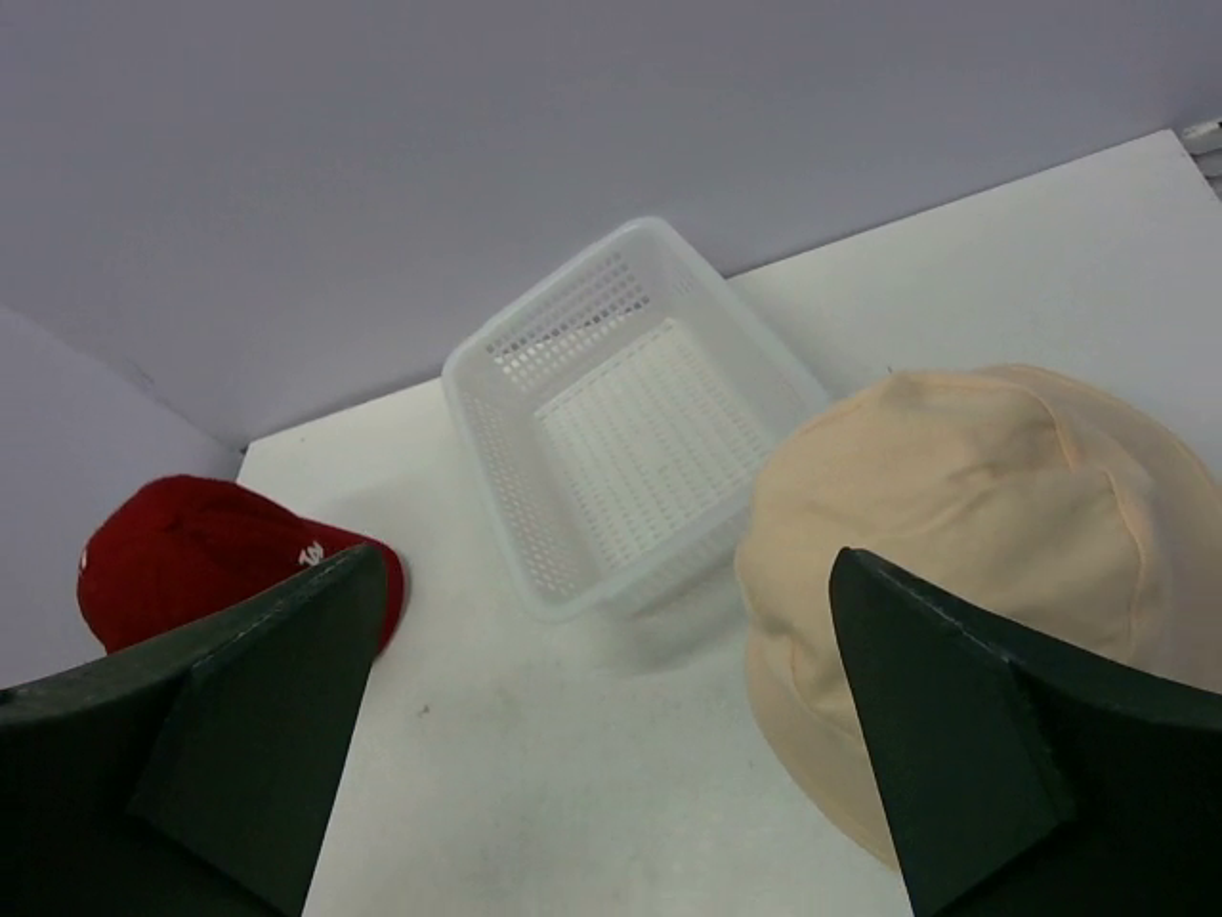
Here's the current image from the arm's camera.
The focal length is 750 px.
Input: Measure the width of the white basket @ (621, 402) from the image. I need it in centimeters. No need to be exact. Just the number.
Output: 26
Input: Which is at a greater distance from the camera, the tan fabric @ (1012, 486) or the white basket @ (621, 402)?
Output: white basket
